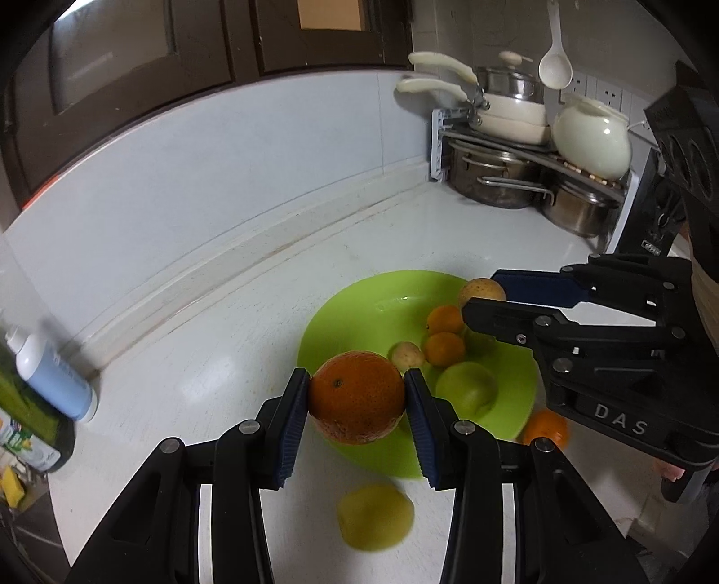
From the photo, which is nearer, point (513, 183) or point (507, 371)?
point (507, 371)

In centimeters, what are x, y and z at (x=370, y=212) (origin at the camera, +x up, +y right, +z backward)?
(15.9, 2.3, -45.9)

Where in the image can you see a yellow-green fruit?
[375,517]

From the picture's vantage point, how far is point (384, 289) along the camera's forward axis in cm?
30.0

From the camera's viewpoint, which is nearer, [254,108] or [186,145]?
[186,145]

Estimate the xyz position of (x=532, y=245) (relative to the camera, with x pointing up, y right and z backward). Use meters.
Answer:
(0.094, 0.280, -0.369)

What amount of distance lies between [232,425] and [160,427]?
3.59 inches

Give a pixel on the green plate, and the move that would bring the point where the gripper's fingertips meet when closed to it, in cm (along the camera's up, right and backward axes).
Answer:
(355, 310), offset (2.9, -0.1, -15.4)

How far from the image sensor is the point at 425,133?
48.4 cm

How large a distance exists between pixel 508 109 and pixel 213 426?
0.62 metres

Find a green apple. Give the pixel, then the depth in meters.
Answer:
(468, 387), 0.176 meters

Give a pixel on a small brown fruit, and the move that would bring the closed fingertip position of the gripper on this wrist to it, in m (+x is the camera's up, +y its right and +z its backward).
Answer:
(407, 355), offset (-0.007, 0.042, -0.094)

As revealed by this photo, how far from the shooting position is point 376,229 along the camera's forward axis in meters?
0.42

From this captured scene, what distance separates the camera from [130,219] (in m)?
0.23

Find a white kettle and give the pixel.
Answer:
[591, 135]

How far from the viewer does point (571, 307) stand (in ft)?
0.37

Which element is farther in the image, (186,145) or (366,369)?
(186,145)

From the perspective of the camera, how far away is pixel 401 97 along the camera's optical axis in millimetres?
394

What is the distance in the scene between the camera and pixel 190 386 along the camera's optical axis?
247mm

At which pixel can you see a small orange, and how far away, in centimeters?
(545,429), 15.7 centimeters

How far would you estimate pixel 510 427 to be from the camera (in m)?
0.18

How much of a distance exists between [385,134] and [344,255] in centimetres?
25.2

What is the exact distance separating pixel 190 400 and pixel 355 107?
462 millimetres
